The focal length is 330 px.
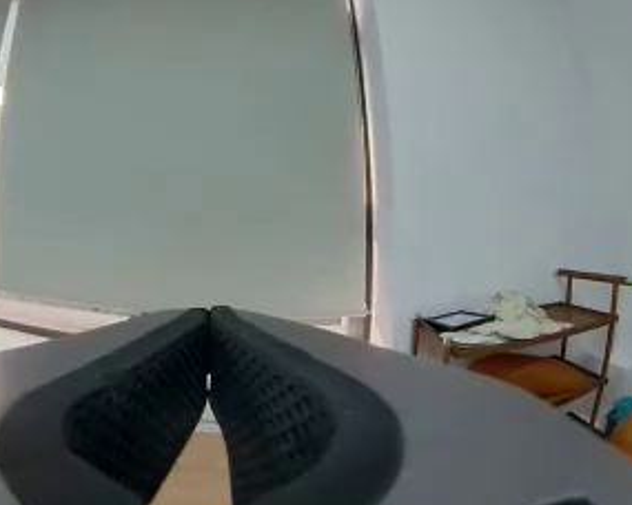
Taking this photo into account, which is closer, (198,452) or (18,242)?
(198,452)

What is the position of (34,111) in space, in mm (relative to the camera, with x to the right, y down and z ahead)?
(-1401, -636, 1188)

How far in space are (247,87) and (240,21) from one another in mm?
355

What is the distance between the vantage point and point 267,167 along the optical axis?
145.2 centimetres

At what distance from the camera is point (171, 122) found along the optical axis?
1338mm

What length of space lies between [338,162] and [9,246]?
170.6cm

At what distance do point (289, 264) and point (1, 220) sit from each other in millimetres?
1493

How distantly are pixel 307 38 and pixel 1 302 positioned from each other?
2.157m

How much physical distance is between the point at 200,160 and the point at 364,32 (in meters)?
0.979

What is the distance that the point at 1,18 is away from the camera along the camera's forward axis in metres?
1.029

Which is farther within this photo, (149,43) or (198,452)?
(149,43)

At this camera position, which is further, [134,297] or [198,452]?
[134,297]

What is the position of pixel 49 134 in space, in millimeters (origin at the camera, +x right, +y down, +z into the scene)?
(-1288, -515, 1227)

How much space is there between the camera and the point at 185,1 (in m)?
1.240

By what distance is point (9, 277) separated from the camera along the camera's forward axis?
1317 mm

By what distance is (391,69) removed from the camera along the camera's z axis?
1248mm

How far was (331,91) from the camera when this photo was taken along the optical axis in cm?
145.2

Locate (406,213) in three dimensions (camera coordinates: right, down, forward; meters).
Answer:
(0.350, -0.139, 1.341)

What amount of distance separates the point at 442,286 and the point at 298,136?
0.867 meters

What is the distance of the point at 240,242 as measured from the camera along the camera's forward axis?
58.56 inches

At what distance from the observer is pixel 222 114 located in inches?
54.17
